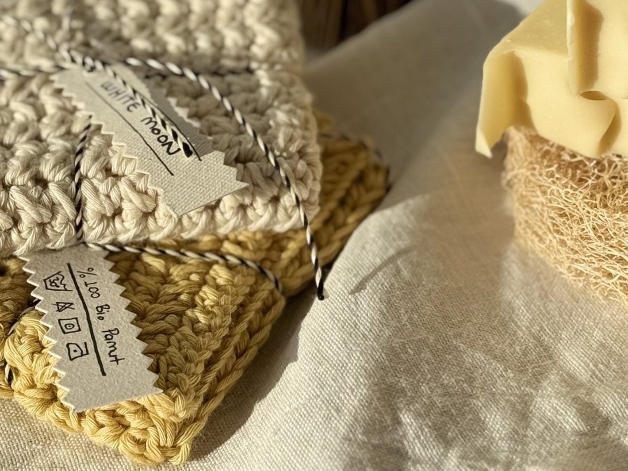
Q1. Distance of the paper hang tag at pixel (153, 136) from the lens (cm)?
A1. 50.0 centimetres.

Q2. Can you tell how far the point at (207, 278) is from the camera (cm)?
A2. 49.7 centimetres.

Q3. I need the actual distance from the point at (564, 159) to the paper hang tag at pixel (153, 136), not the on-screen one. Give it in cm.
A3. 9.7 centimetres.

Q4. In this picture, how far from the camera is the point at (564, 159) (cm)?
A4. 52.0 centimetres.

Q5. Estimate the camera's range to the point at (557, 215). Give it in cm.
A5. 51.0 centimetres.

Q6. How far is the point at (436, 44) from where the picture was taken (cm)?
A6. 57.9 centimetres.

